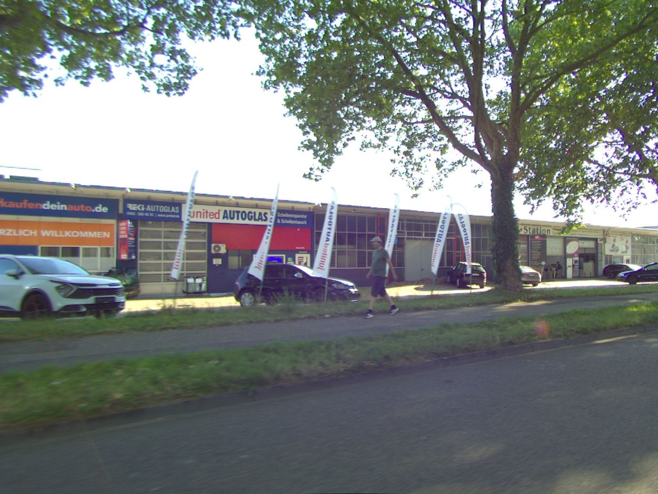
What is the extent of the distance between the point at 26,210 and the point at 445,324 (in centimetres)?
2053

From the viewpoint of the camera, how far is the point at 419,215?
30.5 m

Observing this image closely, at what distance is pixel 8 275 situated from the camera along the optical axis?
31.2ft

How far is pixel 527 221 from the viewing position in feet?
119

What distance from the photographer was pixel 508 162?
44.7ft

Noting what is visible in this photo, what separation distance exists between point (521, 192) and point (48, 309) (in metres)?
21.7

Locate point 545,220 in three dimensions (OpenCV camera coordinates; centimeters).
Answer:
(2077, -248, 3757)

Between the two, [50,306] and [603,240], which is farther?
[603,240]

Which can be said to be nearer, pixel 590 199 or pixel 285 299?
pixel 285 299

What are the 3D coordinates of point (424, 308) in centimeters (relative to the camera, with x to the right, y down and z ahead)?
(229, 142, 954)

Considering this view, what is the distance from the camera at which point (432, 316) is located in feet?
27.5

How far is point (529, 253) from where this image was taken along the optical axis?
3622 cm

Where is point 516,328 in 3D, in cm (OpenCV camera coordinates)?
(343, 143, 718)

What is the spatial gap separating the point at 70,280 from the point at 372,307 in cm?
675

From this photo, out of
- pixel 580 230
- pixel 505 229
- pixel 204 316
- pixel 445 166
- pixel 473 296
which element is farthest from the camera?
pixel 580 230

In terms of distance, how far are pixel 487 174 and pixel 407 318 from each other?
25.4ft

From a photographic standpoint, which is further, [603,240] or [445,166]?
[603,240]

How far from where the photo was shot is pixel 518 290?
12.5 metres

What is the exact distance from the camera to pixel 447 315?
27.9 feet

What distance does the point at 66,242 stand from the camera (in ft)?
82.6

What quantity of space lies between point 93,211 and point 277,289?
601 inches

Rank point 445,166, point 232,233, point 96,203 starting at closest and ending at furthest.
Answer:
point 445,166, point 96,203, point 232,233

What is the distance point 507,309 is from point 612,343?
249 cm
